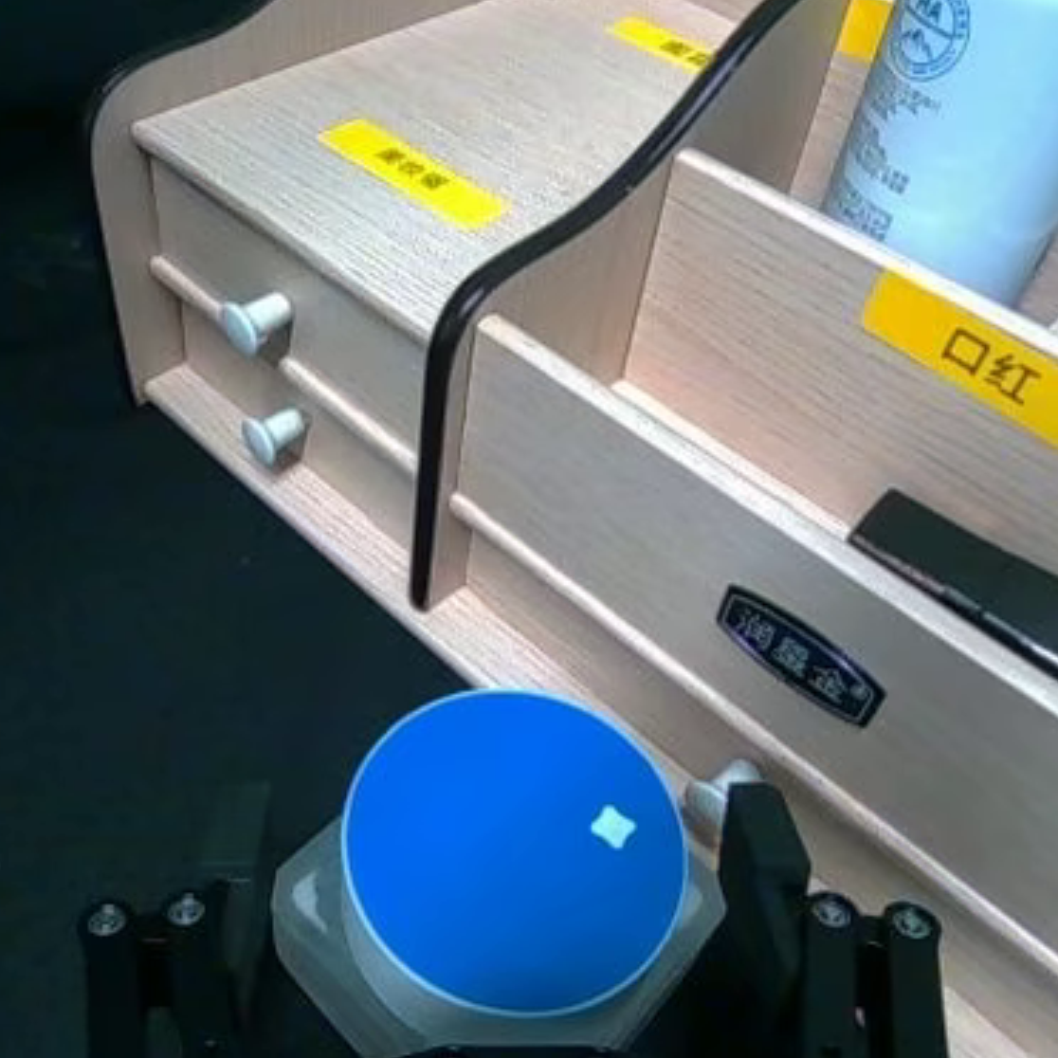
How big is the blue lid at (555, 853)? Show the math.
Actual span ≈ 5.3 cm
Opposite edges: (342, 853), (686, 853)
Apparent span = 686 - 342 = 344 px
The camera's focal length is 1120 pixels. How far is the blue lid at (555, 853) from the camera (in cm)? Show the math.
Distance from the camera = focal length * actual span / apparent span = 1120 * 5.3 / 344 = 17.3 cm
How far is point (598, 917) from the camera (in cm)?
16.4
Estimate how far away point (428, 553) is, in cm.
24.8
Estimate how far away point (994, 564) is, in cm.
20.7
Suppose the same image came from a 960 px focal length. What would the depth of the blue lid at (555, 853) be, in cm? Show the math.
Distance from the camera = focal length * actual span / apparent span = 960 * 5.3 / 344 = 14.8 cm
